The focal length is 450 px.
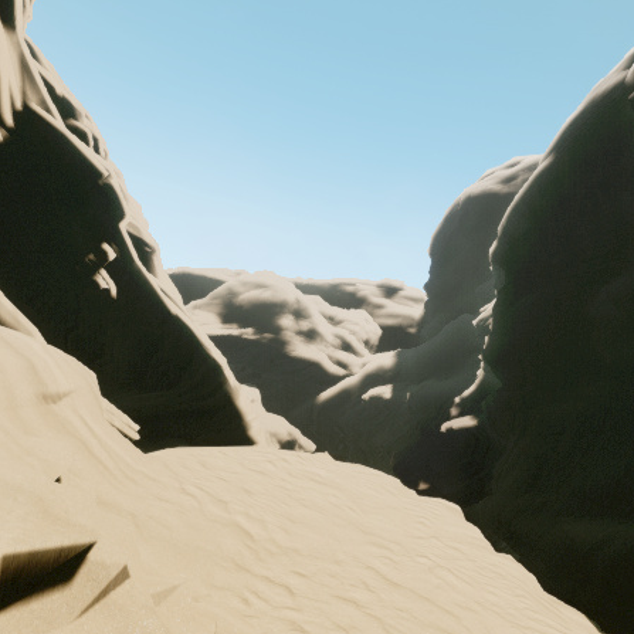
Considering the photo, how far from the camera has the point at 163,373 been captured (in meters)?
18.2

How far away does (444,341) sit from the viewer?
210ft

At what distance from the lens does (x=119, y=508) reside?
6238mm

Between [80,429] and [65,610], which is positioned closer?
[65,610]

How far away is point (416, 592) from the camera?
6910 mm

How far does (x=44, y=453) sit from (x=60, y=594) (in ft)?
6.38

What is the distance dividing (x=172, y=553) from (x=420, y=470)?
40.6 m

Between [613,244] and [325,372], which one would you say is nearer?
[613,244]

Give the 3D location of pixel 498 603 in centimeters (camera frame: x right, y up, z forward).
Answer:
(324, -513, 761)

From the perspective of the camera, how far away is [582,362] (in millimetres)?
27454

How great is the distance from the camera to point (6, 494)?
2.31 m

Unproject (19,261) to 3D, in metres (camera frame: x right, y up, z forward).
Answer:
(-8.05, 1.42, 12.30)

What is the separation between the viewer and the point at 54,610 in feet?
6.75

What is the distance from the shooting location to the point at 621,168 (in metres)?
27.3

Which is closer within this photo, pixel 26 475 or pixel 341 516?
pixel 26 475

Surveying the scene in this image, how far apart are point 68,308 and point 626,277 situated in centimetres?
2620

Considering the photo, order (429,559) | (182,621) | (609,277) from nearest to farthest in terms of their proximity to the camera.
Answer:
1. (182,621)
2. (429,559)
3. (609,277)

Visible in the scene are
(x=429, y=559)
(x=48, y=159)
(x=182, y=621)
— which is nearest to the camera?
(x=182, y=621)

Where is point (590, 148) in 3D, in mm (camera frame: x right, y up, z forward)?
(16554, 9960, 29477)

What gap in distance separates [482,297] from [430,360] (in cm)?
1355

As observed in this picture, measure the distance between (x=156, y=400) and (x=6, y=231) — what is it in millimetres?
9845

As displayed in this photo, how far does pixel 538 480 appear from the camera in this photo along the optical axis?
84.8ft

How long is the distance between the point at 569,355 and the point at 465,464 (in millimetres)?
17019
